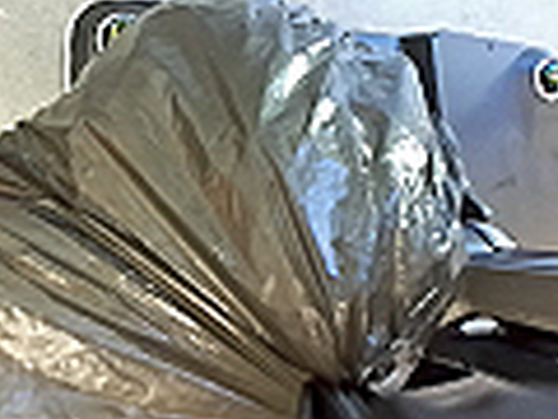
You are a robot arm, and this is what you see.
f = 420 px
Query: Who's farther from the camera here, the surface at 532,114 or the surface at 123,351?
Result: surface at 532,114
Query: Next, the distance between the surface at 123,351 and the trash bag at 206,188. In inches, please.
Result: 2.2
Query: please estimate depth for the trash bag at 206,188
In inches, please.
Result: 5.2
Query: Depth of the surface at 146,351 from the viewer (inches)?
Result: 5.0
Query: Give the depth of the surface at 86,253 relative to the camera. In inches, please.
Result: 5.3
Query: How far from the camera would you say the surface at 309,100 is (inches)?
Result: 5.6
